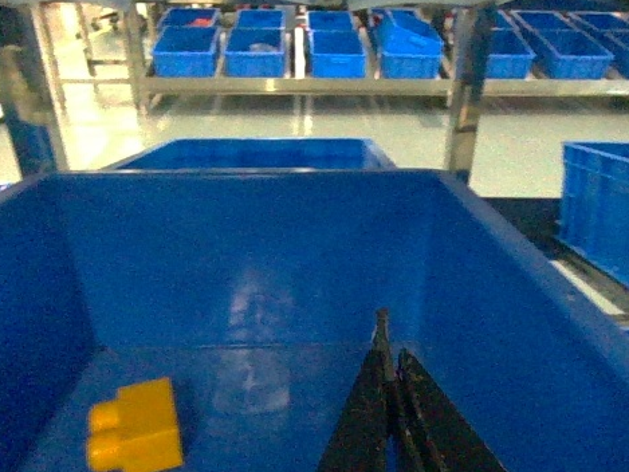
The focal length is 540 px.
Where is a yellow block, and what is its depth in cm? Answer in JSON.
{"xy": [138, 427], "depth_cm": 35.2}
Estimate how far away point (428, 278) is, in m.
0.47
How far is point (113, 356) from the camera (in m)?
0.49
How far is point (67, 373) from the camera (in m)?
0.44
